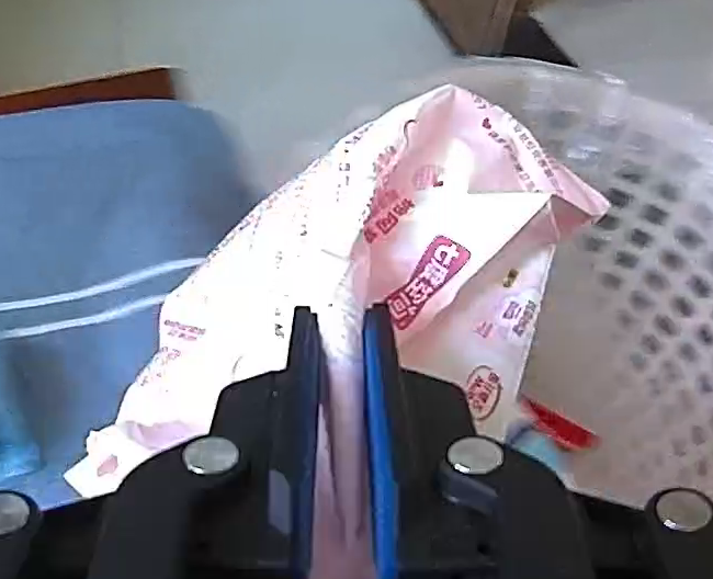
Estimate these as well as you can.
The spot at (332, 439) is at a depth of 11cm.
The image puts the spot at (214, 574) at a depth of 7cm.
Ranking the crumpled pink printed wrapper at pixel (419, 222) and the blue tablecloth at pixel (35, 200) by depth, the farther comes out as the blue tablecloth.
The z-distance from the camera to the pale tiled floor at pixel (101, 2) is 112cm.
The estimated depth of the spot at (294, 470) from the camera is 8cm.
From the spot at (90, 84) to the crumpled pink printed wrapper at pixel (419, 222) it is 27cm.
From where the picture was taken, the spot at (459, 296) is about 14cm away.
